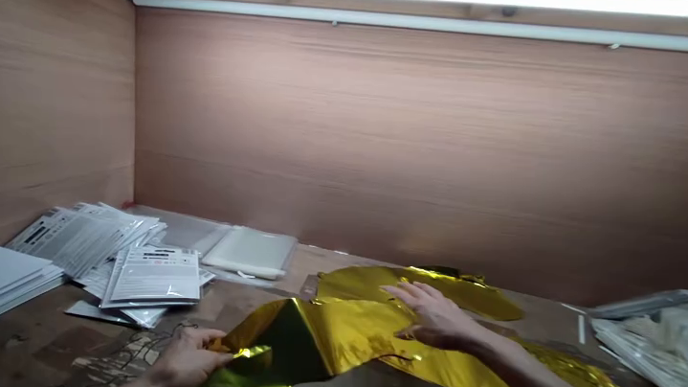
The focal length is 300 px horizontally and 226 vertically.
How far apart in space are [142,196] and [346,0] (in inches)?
26.83

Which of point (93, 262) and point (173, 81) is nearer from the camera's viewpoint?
point (93, 262)

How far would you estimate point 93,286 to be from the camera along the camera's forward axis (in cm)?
35.5

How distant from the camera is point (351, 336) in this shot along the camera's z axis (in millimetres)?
420

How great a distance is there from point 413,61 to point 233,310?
23.72 inches

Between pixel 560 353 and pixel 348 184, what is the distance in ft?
1.61

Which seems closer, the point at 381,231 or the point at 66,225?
the point at 66,225

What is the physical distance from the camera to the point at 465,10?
1.670 feet

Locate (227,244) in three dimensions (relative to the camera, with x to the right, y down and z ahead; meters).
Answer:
(-0.246, 0.144, 0.588)

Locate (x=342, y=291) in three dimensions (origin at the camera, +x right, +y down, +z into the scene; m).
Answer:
(-0.006, 0.233, 0.540)

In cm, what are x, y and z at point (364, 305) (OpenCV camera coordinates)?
(2.9, 24.7, 50.7)

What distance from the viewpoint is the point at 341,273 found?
0.61m

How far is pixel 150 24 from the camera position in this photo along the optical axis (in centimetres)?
51.8

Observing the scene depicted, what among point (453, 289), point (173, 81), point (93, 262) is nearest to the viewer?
point (93, 262)

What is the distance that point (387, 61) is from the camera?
1.807 feet

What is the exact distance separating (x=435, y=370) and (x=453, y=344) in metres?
0.14

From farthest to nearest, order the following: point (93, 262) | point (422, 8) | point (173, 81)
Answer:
point (173, 81), point (422, 8), point (93, 262)

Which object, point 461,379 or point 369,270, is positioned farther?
point 369,270

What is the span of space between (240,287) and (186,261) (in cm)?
11.1

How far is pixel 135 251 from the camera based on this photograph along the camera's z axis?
17.47 inches

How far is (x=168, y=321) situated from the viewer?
0.35m

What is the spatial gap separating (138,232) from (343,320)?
411 mm

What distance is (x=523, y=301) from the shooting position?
694 mm
